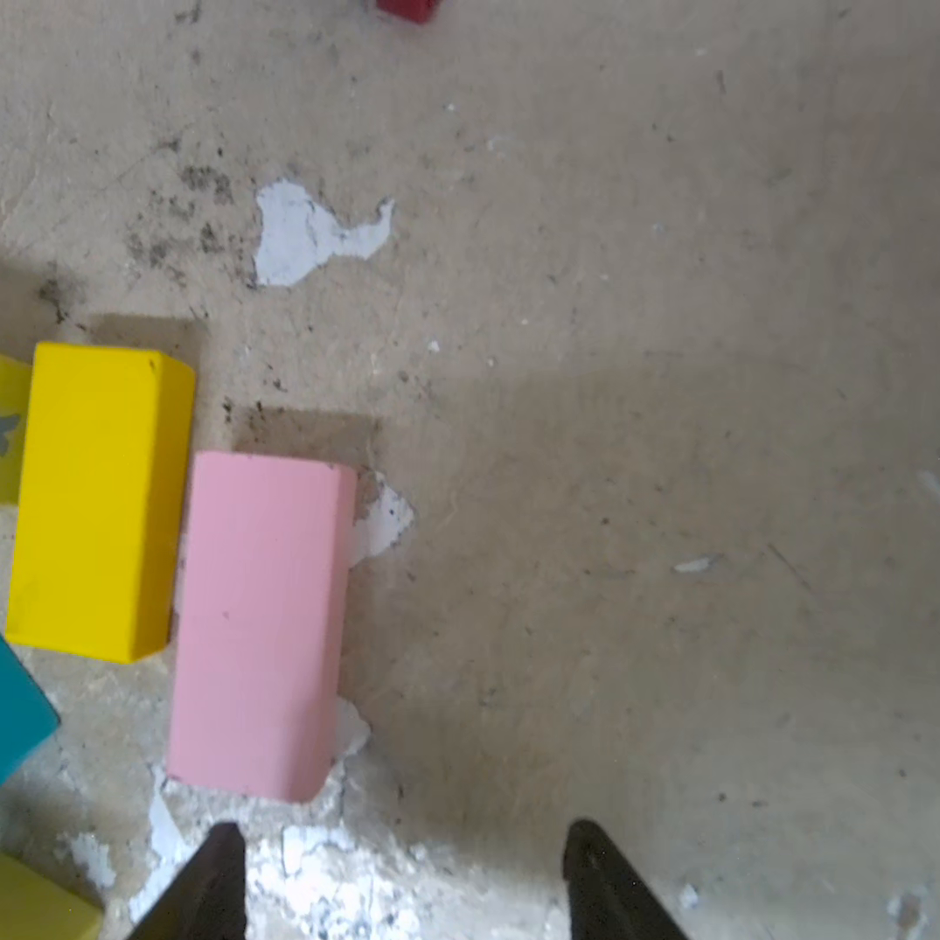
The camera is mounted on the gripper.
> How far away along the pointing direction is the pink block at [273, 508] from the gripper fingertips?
0.039 m
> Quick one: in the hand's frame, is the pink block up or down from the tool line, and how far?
up: 0.039 m
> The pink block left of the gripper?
yes
